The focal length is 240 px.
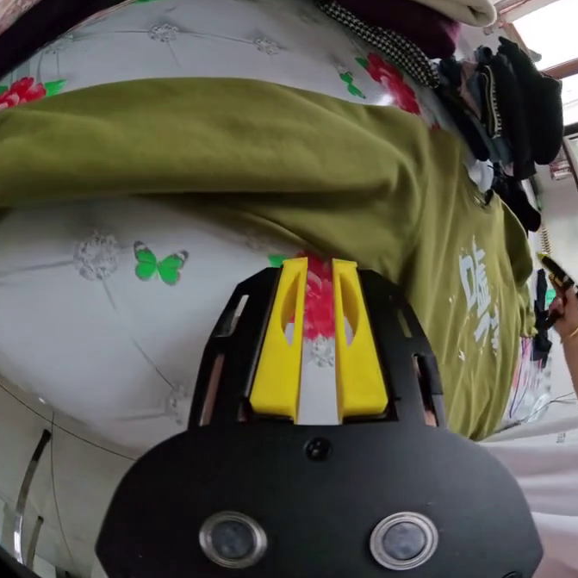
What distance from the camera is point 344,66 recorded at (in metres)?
0.233

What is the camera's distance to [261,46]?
0.178 m

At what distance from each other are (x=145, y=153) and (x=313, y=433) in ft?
0.467

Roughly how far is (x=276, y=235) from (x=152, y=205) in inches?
3.75

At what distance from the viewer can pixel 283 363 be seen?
0.075m

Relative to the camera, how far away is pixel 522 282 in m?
0.452

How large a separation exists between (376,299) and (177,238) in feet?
0.432

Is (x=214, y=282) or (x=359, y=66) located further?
(x=359, y=66)

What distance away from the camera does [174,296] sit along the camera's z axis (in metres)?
0.150

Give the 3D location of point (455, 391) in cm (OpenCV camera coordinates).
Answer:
(24.3, 16.4, 29.5)

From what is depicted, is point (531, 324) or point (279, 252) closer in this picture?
point (279, 252)

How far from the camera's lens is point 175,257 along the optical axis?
0.499 ft

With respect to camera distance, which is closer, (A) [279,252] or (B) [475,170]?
(A) [279,252]

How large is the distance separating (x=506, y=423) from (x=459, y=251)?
74.2 cm

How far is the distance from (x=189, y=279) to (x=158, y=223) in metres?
0.042

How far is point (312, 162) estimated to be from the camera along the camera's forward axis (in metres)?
0.157

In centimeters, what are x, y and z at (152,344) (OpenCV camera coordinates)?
(-8.7, 3.6, 14.2)

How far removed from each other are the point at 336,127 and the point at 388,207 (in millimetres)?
94

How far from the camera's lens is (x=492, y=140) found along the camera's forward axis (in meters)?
0.336

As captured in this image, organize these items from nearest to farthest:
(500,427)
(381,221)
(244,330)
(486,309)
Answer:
(244,330) → (381,221) → (486,309) → (500,427)

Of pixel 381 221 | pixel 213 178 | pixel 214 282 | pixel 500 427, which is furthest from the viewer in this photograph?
pixel 500 427

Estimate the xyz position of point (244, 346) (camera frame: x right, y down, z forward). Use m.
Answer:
(-0.015, 0.019, 0.081)

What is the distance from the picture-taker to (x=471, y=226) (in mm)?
338
